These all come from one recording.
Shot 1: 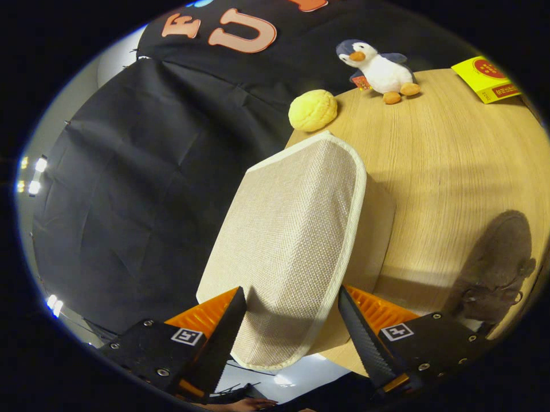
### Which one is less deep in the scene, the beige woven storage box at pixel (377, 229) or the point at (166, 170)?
the beige woven storage box at pixel (377, 229)

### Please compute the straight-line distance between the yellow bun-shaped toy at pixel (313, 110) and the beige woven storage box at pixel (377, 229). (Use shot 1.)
44.0 cm

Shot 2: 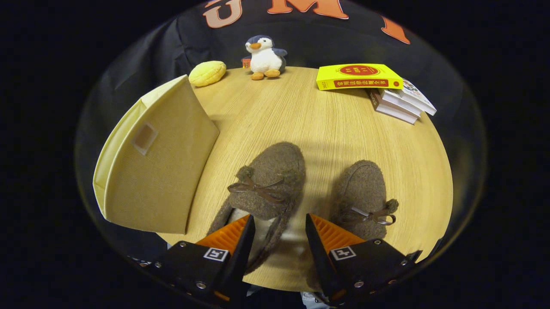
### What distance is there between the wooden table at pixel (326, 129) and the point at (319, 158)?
8.3 cm

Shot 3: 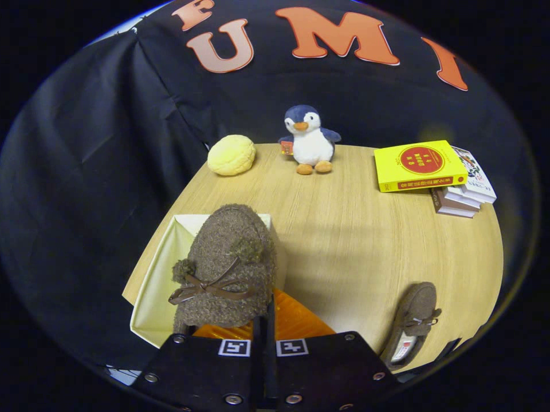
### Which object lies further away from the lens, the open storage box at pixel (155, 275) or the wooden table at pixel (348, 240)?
the wooden table

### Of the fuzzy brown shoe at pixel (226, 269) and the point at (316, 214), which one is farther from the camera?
the point at (316, 214)

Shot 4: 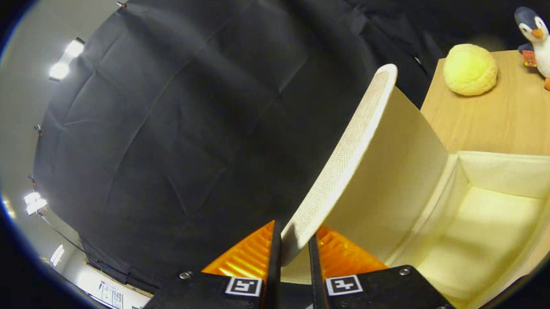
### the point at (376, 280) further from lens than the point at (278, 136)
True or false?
false

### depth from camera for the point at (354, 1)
69.5 cm

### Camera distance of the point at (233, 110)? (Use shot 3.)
79.7 cm

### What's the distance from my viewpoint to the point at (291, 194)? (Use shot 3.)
51.3 cm

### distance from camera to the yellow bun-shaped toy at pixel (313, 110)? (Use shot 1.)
46.4 cm

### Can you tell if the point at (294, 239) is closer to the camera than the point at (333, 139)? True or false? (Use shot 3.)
true

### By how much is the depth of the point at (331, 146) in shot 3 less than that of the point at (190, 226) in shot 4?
21.8 cm

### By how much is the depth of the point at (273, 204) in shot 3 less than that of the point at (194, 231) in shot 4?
23.6 cm

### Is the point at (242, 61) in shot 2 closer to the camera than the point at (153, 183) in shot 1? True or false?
true

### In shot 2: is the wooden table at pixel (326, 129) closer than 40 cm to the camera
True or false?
true

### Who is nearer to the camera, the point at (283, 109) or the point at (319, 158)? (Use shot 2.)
the point at (319, 158)

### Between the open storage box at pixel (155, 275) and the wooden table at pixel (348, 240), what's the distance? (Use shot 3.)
40.2 cm

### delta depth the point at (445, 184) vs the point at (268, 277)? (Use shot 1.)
5.6 cm

